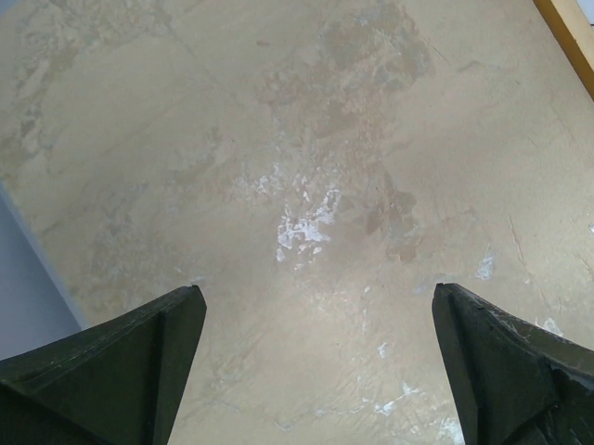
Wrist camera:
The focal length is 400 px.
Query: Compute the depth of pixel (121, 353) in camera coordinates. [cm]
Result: 9.8cm, roughly.
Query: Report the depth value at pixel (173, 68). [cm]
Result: I'd estimate 37.0cm.
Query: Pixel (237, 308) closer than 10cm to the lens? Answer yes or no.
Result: no
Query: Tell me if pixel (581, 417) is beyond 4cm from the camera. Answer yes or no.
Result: yes
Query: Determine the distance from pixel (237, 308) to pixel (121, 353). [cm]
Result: It comes to 25.9cm.
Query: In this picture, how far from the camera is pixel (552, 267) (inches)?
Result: 11.4in, roughly.
